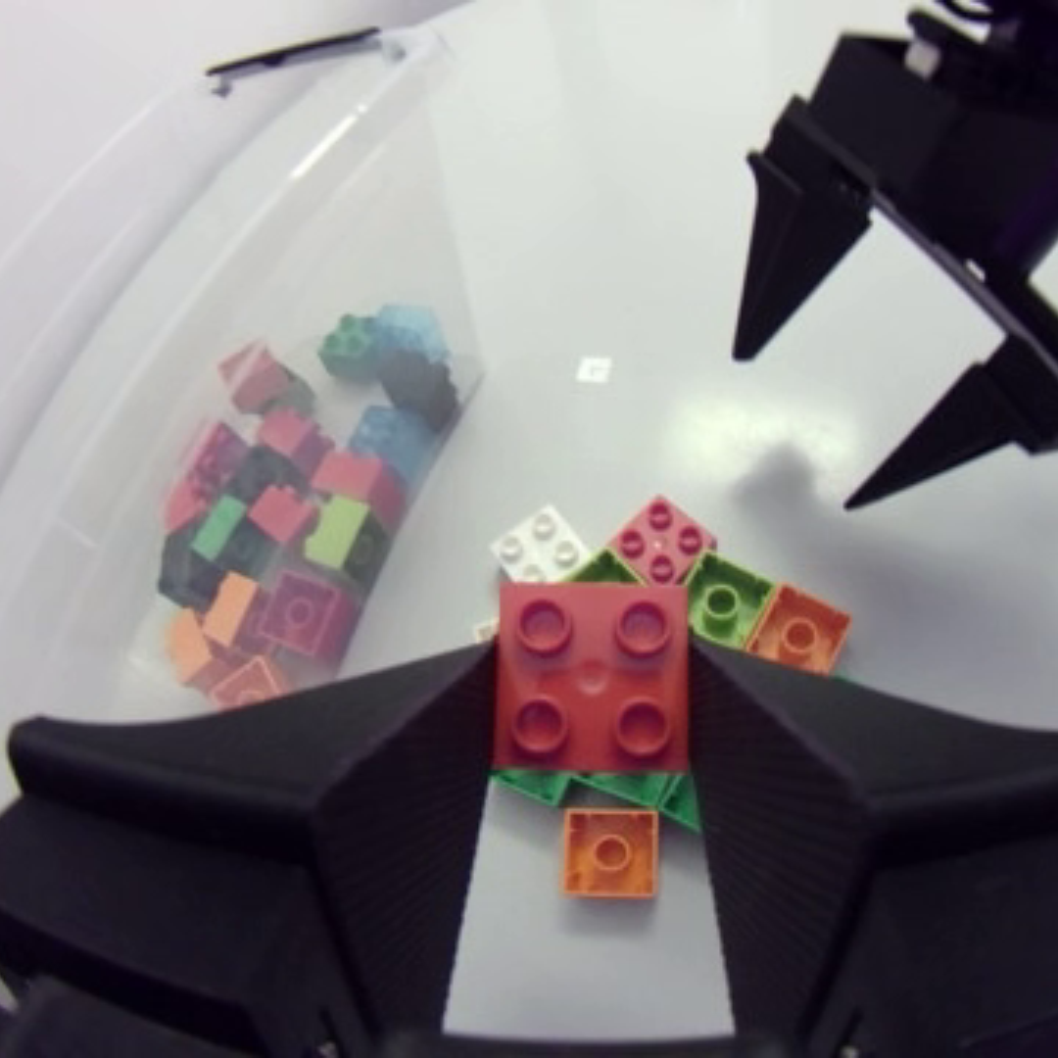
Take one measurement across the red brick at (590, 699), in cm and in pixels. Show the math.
True span ≈ 3.0 cm
Edge pixels: (590, 583), (590, 774)
Span in pixels = 774 - 583 = 191 px
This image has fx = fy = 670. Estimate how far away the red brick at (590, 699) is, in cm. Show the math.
Depth = focal length · true span / span in pixels = 670 · 3.0 / 191 = 10.5 cm
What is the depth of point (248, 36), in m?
0.54
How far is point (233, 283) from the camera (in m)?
0.15
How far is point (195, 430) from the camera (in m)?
0.16
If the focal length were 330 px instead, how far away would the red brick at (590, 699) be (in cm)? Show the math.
Depth = focal length · true span / span in pixels = 330 · 3.0 / 191 = 5.2 cm
